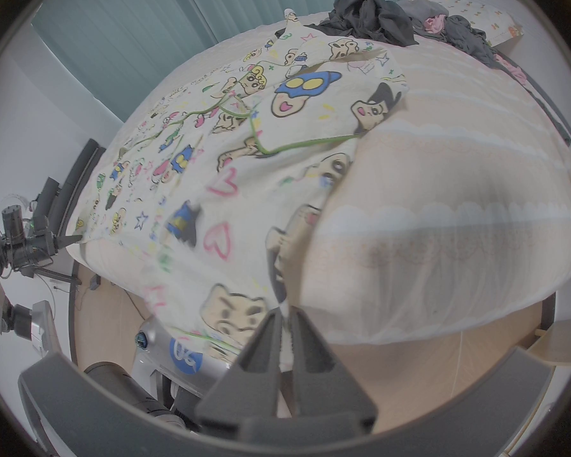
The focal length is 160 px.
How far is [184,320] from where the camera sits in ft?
0.34

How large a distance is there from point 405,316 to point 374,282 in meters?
0.03

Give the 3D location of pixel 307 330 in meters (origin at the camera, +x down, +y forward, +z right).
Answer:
(0.045, 0.066, 0.010)

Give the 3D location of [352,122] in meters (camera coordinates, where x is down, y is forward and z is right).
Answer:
(-0.074, 0.098, 0.047)

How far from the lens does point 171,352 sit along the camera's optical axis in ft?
0.89

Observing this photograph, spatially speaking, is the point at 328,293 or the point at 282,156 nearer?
the point at 328,293

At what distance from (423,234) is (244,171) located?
0.12 metres

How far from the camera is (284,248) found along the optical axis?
0.279 feet

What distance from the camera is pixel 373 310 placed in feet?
0.26

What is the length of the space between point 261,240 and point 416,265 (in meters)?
0.09

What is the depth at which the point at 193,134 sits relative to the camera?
16.9cm

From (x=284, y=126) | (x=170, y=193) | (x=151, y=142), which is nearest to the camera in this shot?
(x=284, y=126)

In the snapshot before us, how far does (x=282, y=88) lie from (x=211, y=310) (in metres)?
0.17

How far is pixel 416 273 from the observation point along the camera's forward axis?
0.240 feet

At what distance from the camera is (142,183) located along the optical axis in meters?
0.17

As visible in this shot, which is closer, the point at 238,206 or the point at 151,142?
the point at 238,206

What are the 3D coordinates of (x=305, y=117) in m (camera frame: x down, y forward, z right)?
(-0.075, 0.098, 0.014)

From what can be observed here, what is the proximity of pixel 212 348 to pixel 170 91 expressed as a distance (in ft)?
2.36

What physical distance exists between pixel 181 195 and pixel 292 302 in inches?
5.11

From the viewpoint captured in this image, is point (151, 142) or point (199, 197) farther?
point (151, 142)

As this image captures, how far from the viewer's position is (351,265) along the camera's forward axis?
3.31 inches

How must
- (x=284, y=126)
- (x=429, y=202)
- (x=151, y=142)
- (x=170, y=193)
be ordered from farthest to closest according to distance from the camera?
(x=151, y=142), (x=170, y=193), (x=284, y=126), (x=429, y=202)

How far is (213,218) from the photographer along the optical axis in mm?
109
